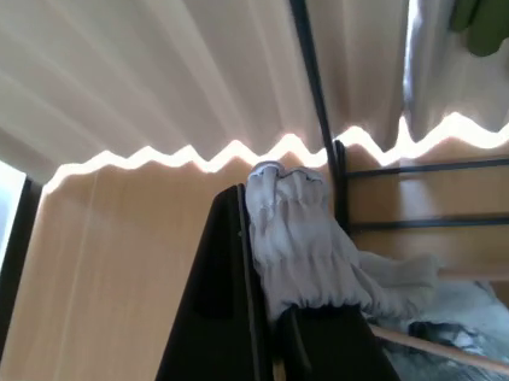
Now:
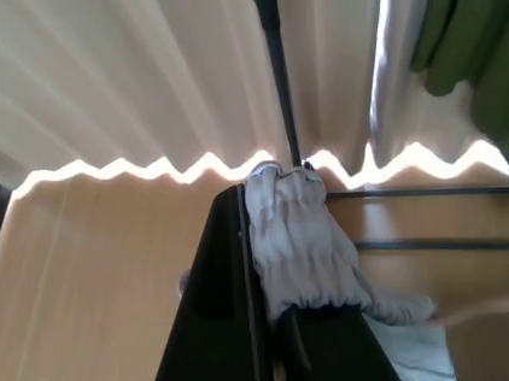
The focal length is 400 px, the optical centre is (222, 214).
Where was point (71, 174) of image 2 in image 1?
[99, 166]
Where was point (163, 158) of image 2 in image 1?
[188, 146]
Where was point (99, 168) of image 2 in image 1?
[126, 158]
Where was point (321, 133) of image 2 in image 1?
[351, 109]
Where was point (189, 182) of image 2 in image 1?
[215, 171]
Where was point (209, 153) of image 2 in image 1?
[234, 140]
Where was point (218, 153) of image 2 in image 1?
[244, 140]
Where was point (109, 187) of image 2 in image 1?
[135, 177]
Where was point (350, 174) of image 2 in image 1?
[383, 150]
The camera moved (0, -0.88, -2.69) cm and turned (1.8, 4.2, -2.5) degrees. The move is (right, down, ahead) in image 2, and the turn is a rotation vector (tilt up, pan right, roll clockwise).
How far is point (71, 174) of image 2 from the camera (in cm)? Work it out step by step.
Same point in image 1: (99, 166)
Lens distortion: small
Without the rotation = (99, 166) rotated by (-1.8, -4.2, 2.5) degrees = (69, 172)
Parallax in x = 69 - 71 = -2 px, too small to triangulate
Estimated depth ≈ 160.4 cm
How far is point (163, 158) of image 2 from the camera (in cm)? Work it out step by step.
Same point in image 1: (188, 146)
Lens distortion: small
Without the rotation = (188, 146) rotated by (-1.8, -4.2, 2.5) degrees = (161, 156)
Parallax in x = 161 - 163 = -2 px, too small to triangulate
Estimated depth ≈ 135.3 cm
